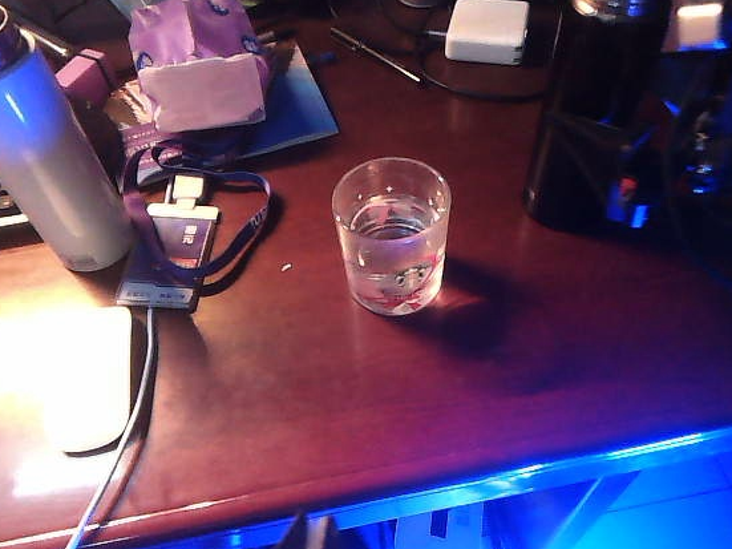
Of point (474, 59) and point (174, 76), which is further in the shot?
point (474, 59)

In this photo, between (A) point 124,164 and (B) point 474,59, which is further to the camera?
(B) point 474,59

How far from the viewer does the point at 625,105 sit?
0.381 m

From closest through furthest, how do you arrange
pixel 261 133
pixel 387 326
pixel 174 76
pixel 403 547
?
pixel 387 326 < pixel 174 76 < pixel 261 133 < pixel 403 547

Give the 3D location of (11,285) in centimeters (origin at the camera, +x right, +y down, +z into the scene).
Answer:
(-28.1, 0.9, 48.5)

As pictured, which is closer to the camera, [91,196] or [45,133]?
[45,133]

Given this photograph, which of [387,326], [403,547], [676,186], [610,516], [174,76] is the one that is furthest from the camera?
[610,516]

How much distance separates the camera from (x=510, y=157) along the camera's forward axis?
54.4 centimetres

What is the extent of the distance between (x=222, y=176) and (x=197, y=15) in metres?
0.140

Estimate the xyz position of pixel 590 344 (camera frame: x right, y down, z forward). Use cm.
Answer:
(15.9, 5.0, 42.6)

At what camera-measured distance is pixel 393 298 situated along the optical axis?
0.431m

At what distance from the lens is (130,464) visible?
1.287 feet

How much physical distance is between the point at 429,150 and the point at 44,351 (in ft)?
1.168

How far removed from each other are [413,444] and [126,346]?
0.216 meters

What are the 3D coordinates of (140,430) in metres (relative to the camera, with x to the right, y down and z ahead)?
(-0.151, 0.104, 0.406)

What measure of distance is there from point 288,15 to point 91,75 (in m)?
0.233

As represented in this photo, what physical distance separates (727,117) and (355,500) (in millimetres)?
307

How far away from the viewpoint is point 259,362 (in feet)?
1.417

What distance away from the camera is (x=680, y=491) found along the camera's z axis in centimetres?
114.6

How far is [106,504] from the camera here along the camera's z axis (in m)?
0.378

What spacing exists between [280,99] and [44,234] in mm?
249

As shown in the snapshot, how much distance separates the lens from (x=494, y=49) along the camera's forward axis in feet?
2.005

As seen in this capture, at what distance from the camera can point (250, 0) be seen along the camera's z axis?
2.309 feet
